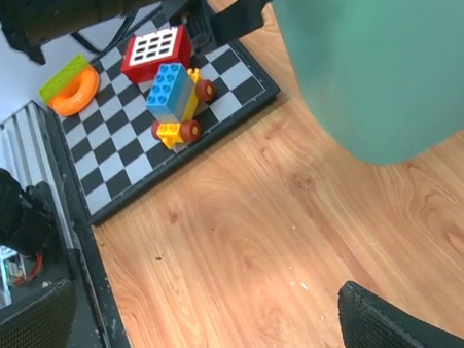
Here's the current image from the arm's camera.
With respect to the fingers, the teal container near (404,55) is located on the right.
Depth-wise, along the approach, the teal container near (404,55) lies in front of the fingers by 26 centimeters.
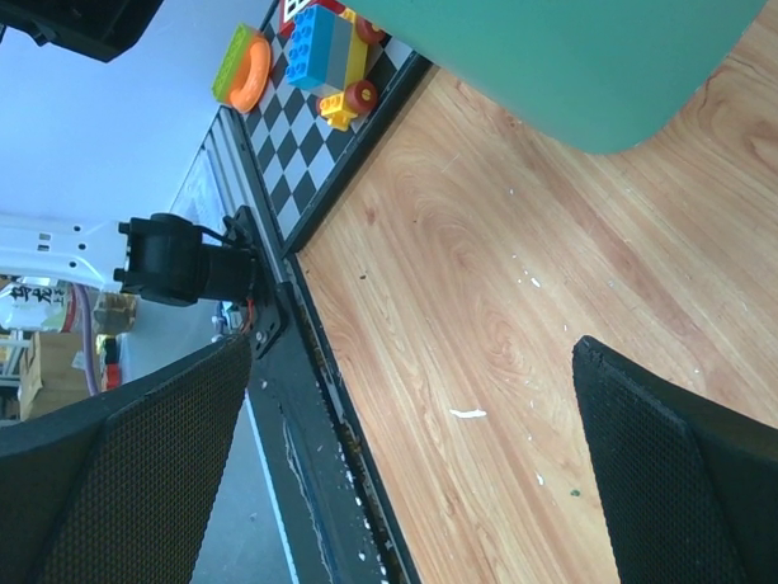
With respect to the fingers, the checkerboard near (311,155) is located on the left.
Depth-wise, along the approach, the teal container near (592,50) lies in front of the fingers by 17 centimeters.
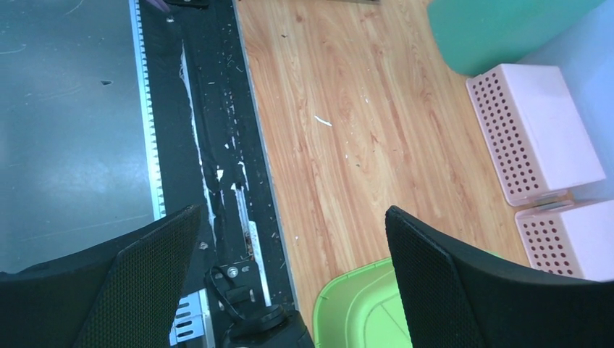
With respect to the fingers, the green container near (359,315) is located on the right.
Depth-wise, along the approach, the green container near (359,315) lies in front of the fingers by 3 centimeters.
